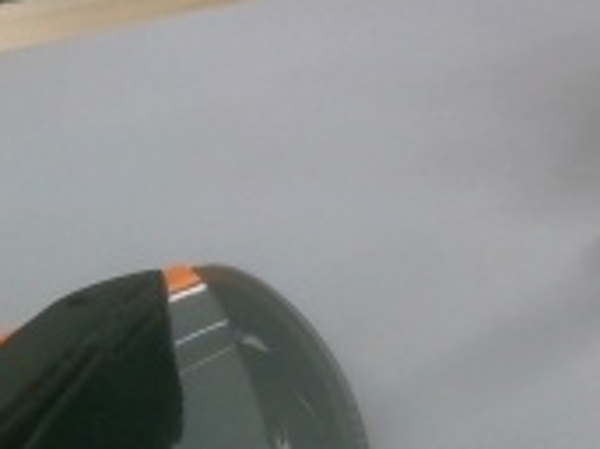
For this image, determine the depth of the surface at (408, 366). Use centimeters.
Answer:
21
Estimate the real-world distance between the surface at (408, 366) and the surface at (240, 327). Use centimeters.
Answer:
5
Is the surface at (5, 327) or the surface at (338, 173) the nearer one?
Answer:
surface at (5, 327)
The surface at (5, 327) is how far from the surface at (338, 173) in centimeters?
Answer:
12
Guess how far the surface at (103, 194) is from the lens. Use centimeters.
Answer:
28
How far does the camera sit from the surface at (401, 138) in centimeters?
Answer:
31
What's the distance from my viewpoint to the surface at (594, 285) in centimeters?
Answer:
24
